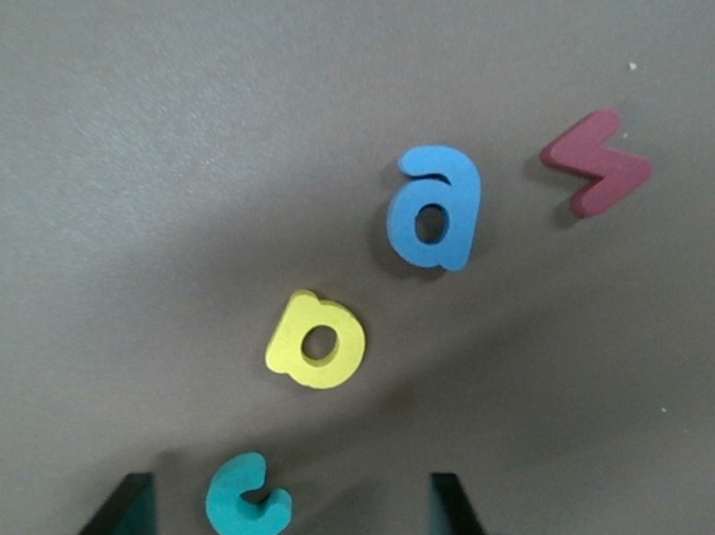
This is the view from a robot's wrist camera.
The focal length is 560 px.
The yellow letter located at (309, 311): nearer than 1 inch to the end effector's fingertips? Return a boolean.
false
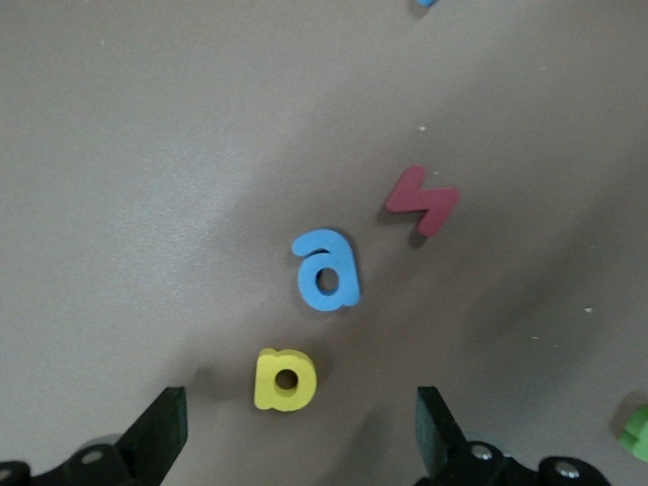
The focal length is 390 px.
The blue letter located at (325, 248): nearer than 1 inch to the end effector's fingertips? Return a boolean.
false
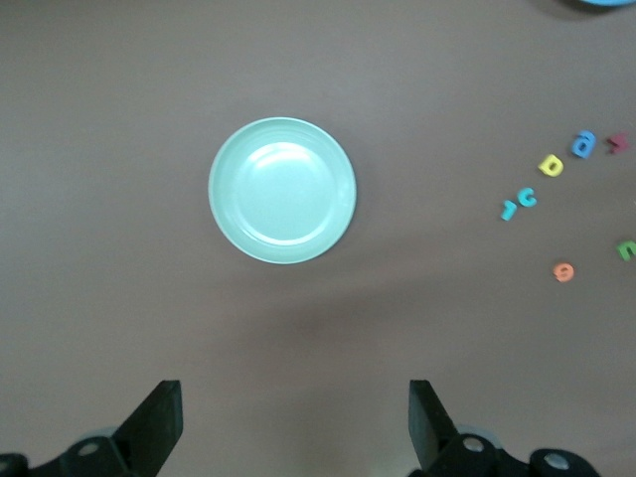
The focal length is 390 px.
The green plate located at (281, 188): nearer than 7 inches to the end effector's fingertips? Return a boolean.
false
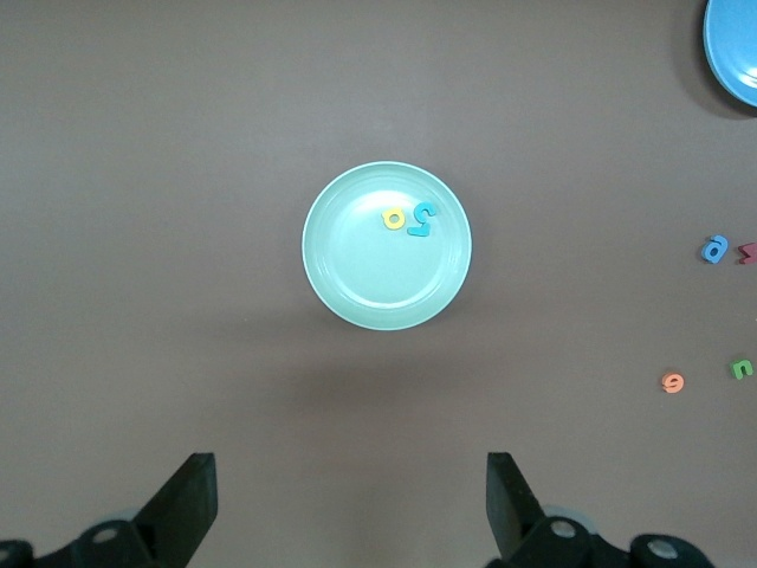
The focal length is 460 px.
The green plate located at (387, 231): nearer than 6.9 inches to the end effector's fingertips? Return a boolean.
false
